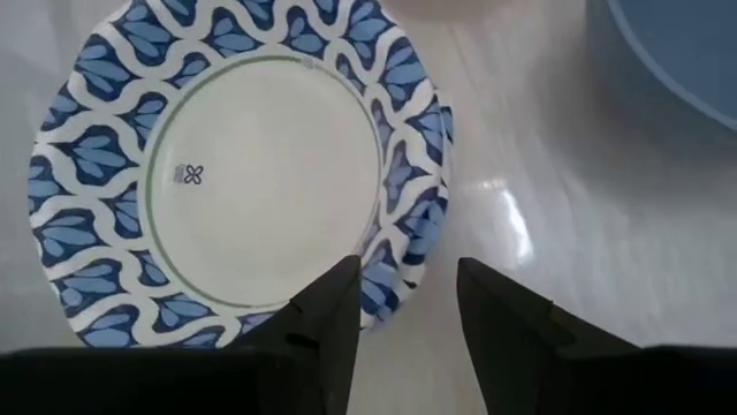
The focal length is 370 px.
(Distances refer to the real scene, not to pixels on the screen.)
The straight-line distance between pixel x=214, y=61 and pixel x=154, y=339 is 13 centimetres.
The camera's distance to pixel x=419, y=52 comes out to 21 centimetres.
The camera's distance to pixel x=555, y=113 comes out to 19 centimetres.
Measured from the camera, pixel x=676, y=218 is 17 centimetres away.
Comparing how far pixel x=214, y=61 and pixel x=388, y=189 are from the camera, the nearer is pixel x=388, y=189.
